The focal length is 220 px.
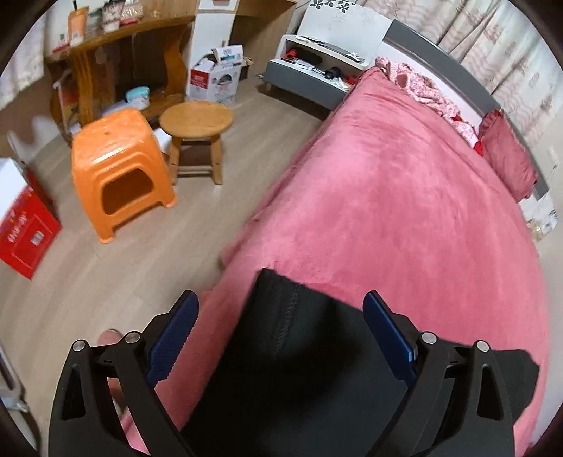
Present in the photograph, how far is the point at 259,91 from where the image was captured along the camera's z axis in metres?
1.201

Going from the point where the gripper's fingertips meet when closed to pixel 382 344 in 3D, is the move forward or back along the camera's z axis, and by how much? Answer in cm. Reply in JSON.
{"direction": "back", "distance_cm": 4.6}

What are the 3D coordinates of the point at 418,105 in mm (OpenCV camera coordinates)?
(549, -517, 626)

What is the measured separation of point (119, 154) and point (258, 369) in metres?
0.522

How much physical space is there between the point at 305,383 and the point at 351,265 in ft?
0.312

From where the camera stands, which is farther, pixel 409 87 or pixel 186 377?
pixel 409 87

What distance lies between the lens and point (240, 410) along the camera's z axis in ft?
0.304

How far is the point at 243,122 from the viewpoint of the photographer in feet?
3.162

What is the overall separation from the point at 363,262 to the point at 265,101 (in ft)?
4.250

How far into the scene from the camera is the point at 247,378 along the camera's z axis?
0.105 m

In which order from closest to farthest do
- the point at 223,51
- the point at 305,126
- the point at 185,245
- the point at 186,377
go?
the point at 186,377, the point at 185,245, the point at 223,51, the point at 305,126

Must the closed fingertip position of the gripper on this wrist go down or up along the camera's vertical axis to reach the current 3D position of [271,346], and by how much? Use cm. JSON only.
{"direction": "down", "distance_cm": 3.2}

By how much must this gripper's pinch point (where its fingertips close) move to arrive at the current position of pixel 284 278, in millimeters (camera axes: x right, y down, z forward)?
(2, -5, 9)

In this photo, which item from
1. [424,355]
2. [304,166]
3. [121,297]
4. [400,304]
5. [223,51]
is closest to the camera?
[424,355]

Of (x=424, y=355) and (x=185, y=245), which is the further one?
(x=185, y=245)

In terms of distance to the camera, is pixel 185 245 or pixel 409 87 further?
pixel 409 87

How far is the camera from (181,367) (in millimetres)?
106

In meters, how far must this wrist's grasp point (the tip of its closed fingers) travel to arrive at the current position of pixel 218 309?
0.043

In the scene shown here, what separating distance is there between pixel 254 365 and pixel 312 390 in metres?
0.040

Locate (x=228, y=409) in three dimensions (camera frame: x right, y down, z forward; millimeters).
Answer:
(-31, 101, 92)

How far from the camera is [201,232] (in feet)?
2.054

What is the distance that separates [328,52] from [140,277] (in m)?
1.354

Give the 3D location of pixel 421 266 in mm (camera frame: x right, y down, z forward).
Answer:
(138, 32, 179)

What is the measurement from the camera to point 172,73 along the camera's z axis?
0.638 metres

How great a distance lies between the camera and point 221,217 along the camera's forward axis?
0.673 meters

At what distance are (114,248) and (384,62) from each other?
1405mm

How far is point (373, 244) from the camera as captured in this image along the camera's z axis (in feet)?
0.586
